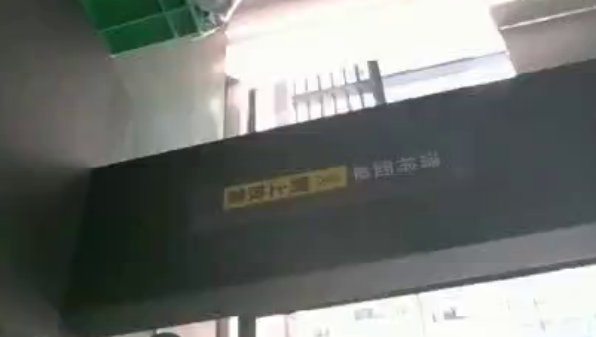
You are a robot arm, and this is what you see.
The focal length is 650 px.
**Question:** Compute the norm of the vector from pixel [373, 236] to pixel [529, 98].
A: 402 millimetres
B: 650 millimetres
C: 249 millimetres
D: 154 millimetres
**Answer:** D

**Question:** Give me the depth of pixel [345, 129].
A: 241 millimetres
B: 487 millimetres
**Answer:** B

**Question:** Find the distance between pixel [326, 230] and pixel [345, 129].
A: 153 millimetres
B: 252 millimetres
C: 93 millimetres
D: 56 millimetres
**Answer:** C

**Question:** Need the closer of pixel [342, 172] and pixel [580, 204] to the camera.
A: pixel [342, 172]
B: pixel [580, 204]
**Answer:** B

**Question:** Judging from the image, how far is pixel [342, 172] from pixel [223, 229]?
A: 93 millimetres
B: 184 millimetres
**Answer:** A

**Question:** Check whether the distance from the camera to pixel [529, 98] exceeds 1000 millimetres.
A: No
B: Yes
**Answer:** A

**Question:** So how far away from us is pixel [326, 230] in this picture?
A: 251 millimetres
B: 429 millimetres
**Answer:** B

